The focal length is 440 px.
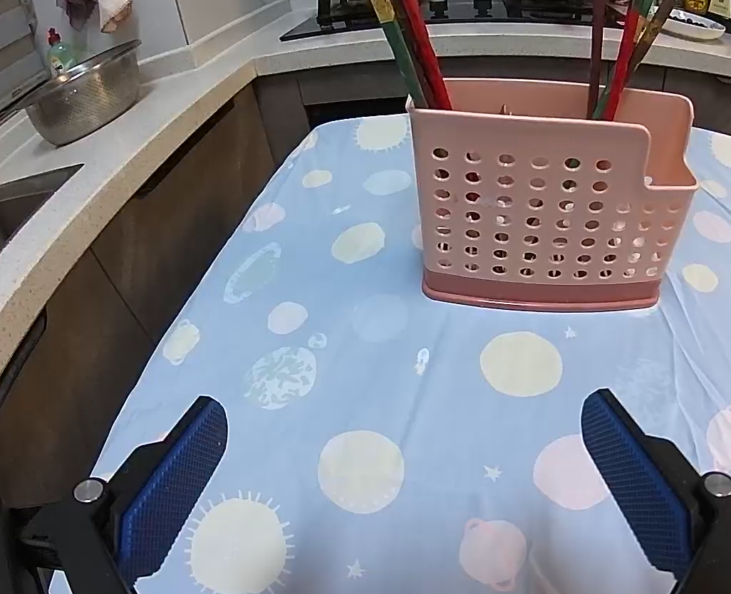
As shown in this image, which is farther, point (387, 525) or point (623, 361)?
point (623, 361)

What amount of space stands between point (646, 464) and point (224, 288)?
34.1 centimetres

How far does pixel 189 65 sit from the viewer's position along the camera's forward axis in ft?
2.49

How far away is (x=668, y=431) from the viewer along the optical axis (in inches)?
8.28

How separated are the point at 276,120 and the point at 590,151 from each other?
2.492ft

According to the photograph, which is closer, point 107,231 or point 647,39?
point 647,39

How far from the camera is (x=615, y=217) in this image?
23.1 centimetres

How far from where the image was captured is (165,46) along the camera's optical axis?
0.74 metres

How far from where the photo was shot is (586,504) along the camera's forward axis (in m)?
0.20

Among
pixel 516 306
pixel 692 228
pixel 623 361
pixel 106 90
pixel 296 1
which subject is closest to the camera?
pixel 623 361

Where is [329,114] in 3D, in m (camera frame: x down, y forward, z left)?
(-0.360, 0.815, 0.076)

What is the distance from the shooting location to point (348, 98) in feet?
2.56

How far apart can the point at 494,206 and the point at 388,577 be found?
21.7 centimetres

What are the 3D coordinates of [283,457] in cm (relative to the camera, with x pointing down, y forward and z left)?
(9.7, 24.9, 5.0)

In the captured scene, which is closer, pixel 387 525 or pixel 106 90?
pixel 387 525

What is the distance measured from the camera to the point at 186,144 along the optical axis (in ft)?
1.96

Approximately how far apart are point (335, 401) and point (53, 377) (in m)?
0.34

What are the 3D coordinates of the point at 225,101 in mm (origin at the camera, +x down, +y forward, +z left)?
(-330, 674, 247)

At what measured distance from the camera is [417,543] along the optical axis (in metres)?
0.20

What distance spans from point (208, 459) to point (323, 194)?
0.36m

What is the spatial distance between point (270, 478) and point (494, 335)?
0.17 m

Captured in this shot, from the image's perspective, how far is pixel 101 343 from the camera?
0.47 m

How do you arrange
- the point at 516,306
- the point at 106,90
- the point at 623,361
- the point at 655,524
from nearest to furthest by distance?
the point at 655,524 < the point at 623,361 < the point at 516,306 < the point at 106,90
